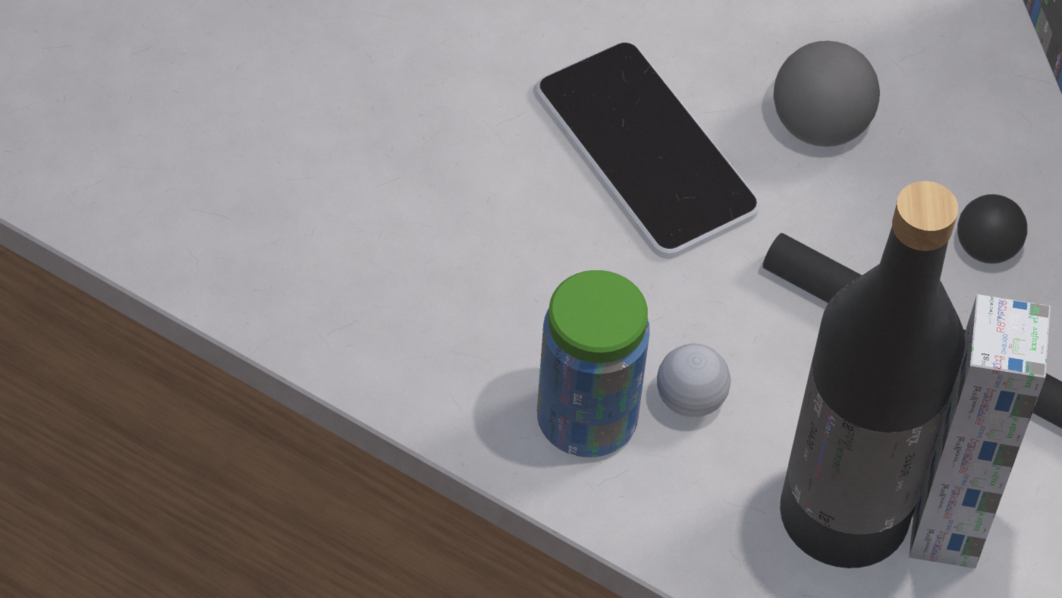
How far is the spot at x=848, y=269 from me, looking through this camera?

163 centimetres

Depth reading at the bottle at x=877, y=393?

139 centimetres

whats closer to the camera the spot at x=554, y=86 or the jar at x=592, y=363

the jar at x=592, y=363

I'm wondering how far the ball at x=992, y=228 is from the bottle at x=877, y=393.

28 centimetres

